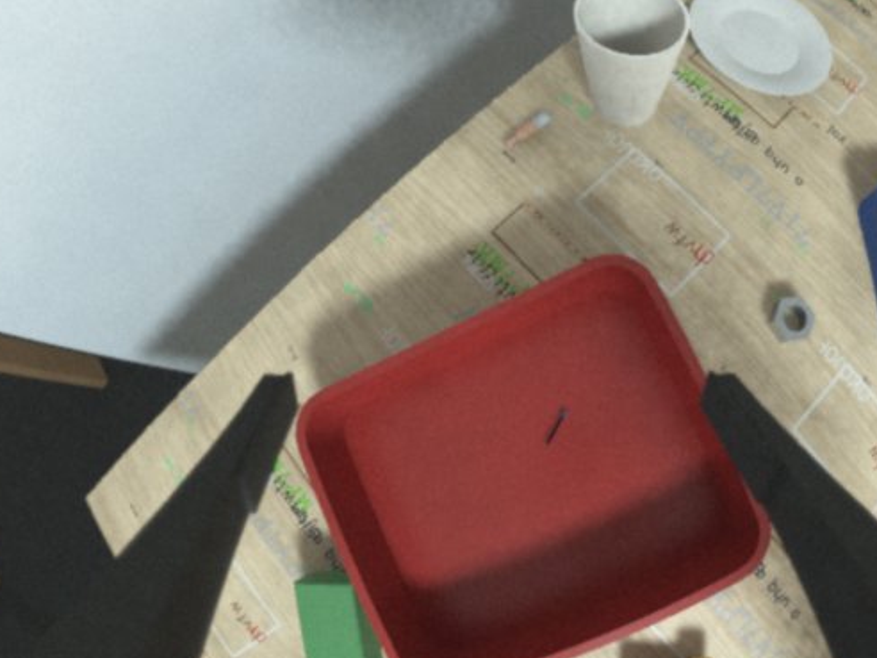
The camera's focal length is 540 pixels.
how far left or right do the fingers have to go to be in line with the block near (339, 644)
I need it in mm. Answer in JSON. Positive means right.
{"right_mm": -99}
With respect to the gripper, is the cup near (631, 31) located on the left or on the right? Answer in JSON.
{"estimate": "right"}
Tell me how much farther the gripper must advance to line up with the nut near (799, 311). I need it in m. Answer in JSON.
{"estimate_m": 0.228}
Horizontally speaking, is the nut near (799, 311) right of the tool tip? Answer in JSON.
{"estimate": true}
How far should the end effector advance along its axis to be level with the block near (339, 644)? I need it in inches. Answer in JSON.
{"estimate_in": 4.4}
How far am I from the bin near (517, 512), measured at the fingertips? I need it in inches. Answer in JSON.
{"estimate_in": 11.8}
